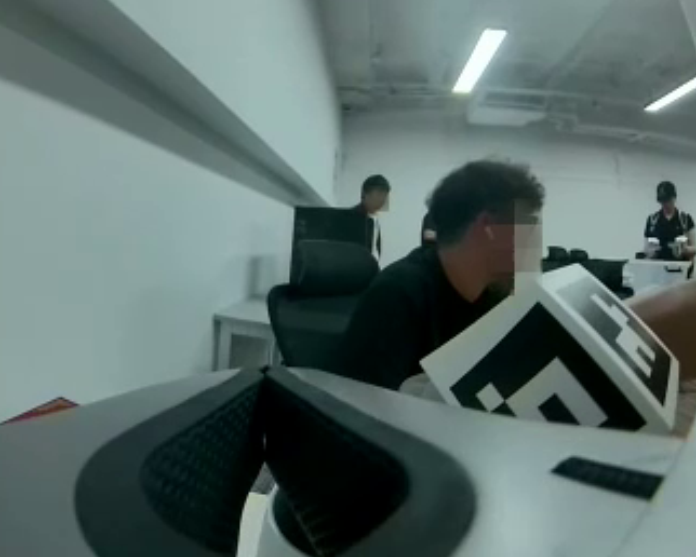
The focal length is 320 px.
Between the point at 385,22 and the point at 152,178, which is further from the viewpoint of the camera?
the point at 385,22

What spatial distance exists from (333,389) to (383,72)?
4591 millimetres

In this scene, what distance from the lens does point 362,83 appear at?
3968 mm

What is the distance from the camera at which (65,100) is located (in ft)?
1.331

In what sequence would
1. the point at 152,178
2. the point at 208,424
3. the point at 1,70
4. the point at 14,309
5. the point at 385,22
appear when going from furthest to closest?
the point at 385,22 → the point at 152,178 → the point at 14,309 → the point at 1,70 → the point at 208,424

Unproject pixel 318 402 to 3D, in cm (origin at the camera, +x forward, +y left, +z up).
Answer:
(9.3, 0.7, -3.5)

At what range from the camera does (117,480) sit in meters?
0.050

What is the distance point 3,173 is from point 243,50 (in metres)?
0.866

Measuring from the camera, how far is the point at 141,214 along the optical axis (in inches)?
28.30

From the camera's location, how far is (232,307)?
140.2 cm

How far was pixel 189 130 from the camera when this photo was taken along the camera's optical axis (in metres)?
0.891

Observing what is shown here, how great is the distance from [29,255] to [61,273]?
85 mm

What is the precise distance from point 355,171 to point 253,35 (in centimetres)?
391.0

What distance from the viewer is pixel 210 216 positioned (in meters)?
1.130

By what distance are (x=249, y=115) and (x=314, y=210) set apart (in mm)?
589

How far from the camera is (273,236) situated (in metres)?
2.014

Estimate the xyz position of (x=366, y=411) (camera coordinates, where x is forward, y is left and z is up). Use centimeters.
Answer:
(9.0, -0.6, -3.6)

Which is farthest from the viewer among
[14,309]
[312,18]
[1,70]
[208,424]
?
[312,18]

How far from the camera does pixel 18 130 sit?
12.87 inches

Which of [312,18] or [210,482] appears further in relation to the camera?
[312,18]

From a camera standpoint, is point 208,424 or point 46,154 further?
point 46,154

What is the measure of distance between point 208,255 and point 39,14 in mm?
940

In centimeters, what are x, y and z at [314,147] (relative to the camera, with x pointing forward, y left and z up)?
(236.9, 23.4, 99.8)
